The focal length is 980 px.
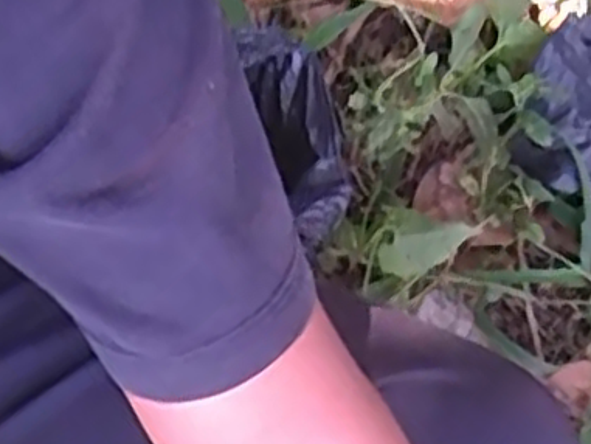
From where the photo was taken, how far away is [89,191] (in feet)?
0.871

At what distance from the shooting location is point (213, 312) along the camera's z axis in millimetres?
283

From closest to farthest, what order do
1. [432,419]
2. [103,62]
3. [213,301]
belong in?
1. [103,62]
2. [213,301]
3. [432,419]

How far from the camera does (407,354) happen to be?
411 millimetres

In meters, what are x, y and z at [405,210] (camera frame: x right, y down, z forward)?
(0.070, -0.007, 0.622)

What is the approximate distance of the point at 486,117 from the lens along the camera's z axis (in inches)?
23.99

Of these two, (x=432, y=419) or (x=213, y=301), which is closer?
(x=213, y=301)

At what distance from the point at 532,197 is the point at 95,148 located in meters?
0.396

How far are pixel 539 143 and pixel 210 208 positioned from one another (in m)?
0.350

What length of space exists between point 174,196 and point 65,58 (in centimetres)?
4.7

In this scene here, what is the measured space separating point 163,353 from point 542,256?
390 mm

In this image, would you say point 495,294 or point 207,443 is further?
point 495,294

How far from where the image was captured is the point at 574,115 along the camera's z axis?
1.918 ft

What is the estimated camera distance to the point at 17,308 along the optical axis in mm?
430

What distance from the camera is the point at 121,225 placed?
27.1 centimetres

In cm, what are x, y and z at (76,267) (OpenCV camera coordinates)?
(-6.1, 1.3, 27.9)

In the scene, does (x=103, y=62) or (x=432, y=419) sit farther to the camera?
(x=432, y=419)

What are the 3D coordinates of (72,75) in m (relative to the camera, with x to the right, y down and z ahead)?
(-0.057, -0.038, 0.255)

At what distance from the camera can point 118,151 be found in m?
0.263

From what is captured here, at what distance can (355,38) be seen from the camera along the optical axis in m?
0.685

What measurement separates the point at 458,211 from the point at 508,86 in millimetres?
96

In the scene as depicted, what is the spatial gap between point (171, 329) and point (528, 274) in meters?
0.389

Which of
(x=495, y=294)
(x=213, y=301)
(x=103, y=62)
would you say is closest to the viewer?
(x=103, y=62)
